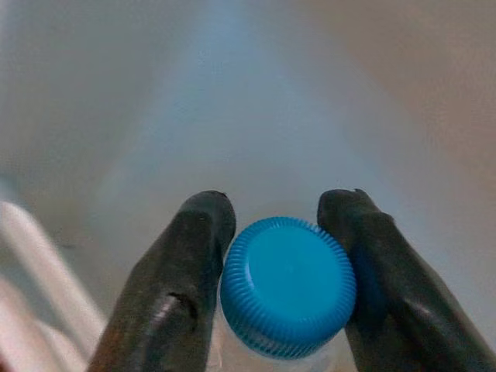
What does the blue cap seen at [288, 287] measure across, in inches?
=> 1.2 in
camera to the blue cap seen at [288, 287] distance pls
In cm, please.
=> 6.7 cm
